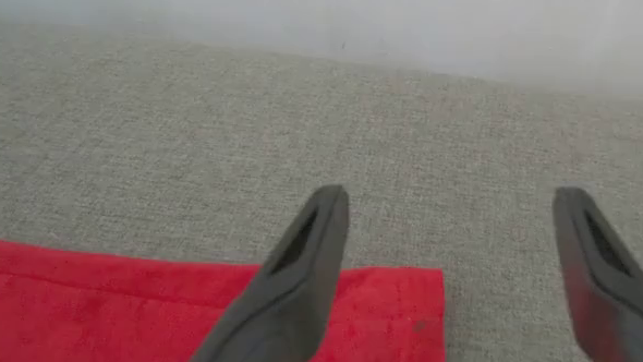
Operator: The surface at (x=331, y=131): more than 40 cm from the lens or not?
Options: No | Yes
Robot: No
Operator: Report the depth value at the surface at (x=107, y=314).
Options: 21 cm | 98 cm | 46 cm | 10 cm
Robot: 21 cm
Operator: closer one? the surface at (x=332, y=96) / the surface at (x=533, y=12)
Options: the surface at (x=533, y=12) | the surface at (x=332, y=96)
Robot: the surface at (x=332, y=96)
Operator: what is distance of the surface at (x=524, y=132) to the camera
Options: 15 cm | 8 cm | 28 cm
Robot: 28 cm
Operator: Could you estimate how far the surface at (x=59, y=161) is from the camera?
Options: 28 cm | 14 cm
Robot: 28 cm
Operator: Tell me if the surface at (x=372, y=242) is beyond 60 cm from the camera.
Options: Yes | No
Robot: No
